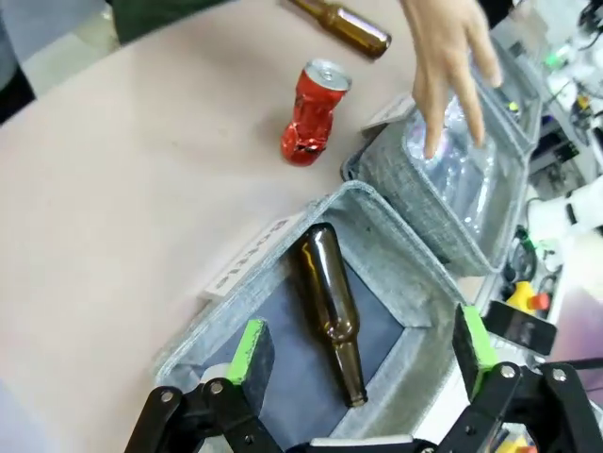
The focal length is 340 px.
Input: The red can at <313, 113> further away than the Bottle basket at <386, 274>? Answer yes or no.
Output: no
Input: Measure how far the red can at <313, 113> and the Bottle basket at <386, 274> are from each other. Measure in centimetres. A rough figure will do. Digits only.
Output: 21
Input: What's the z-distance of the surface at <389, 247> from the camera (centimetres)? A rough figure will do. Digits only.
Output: 39
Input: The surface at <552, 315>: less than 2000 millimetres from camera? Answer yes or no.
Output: yes
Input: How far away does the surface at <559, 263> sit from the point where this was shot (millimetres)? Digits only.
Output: 771
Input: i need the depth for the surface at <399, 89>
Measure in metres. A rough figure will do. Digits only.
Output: 0.54
